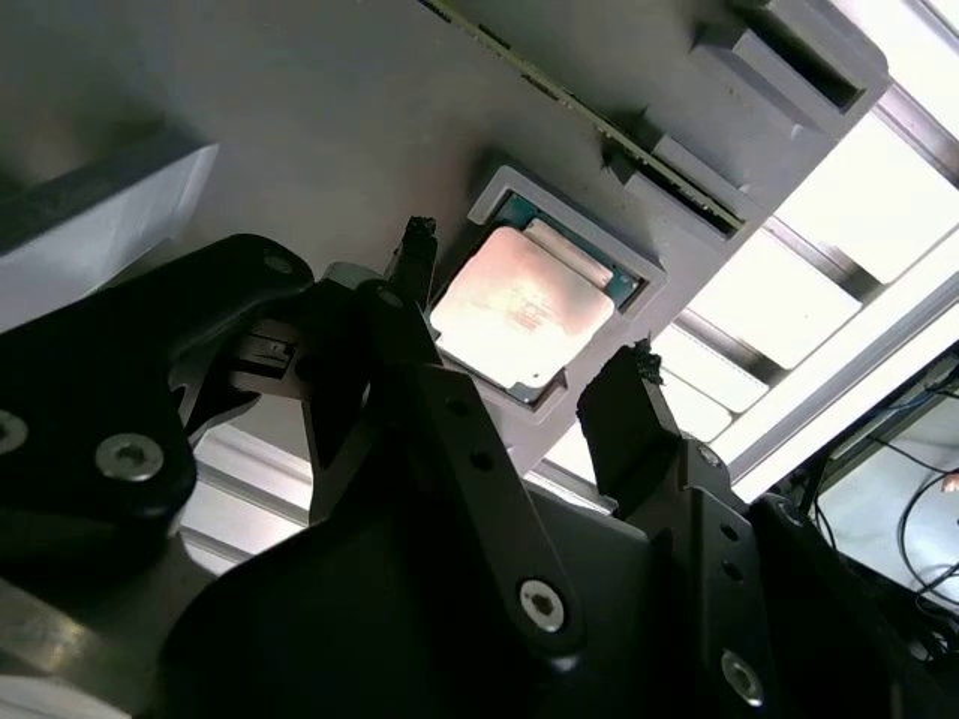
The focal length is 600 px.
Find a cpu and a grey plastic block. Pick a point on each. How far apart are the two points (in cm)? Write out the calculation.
Cpu: at (523, 310), depth ≈ 17.3 cm
Grey plastic block: at (301, 122), depth ≈ 16.0 cm
Offset in the image plane ≈ 7.9 cm
Depth offset = 17.3 - 16.0 = 1.3 cm
Total distance = sqrt(offset in the image plane^2 + depth offset^2) = sqrt(7.9^2 + 1.3^2) = 8.0 cm
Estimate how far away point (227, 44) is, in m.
0.151
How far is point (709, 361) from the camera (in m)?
0.206
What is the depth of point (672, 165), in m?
0.142
